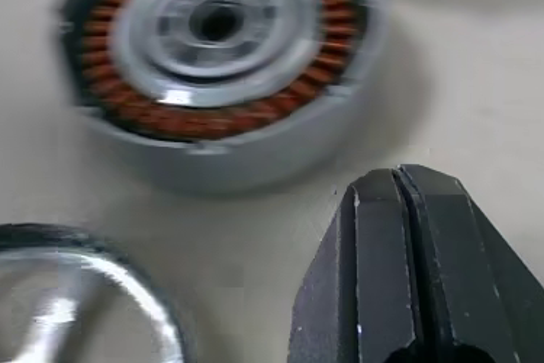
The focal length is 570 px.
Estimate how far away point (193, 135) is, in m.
0.138
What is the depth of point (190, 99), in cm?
14.3
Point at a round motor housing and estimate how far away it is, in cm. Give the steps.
Position in the image: (222, 41)
Edge pixels: (72, 94), (376, 5)
Size in the image = sqrt((376 - 72)**2 + (94 - 5)**2) = 317 px
True size ~ 8.4 cm
Distance = focal length * true size / size in the image = 570 * 8.4 / 317 = 15.1 cm
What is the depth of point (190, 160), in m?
0.138
